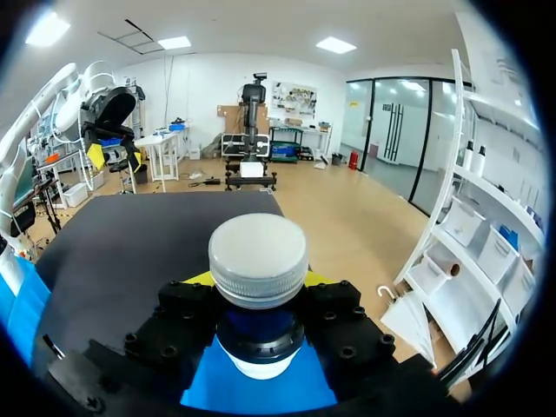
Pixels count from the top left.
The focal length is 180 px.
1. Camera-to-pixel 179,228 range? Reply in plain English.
Looks like 0.39m.
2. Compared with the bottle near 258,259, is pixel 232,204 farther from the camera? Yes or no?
Yes
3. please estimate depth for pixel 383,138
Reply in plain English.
The depth is 3.16m.
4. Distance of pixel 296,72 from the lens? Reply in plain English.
Close to 3.51m.
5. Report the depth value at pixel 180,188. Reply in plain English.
Around 2.35m.
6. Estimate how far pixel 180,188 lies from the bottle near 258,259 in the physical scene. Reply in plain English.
They're about 2.59m apart.
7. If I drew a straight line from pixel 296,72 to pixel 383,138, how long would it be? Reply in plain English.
Roughly 2.50m in a straight line.
